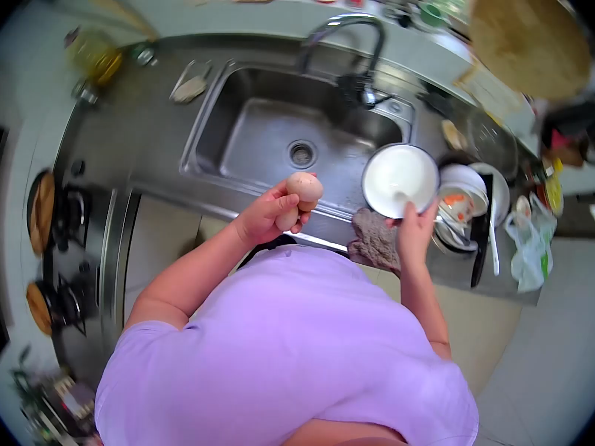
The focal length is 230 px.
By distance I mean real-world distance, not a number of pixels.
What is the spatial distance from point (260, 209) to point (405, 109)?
1.836ft

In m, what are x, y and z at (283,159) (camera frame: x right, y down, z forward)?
(-0.048, -0.226, 0.803)

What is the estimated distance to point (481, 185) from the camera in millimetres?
401

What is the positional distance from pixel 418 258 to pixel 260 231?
25.5 cm

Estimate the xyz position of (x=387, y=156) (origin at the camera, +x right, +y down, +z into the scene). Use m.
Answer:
(0.156, -0.115, 0.364)

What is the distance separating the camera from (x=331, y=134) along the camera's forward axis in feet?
2.55

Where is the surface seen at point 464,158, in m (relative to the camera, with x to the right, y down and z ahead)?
(0.438, -0.169, 0.469)

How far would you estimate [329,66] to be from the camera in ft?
1.81

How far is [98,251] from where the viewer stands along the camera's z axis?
1.905 feet

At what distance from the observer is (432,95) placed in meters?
0.54

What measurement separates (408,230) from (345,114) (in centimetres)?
54.0

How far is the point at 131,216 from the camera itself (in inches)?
24.61

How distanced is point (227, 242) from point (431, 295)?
353mm

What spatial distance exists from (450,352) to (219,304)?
41.3 cm

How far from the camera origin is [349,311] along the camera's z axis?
201 millimetres

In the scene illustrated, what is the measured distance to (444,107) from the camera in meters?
0.54

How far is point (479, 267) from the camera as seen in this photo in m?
0.43
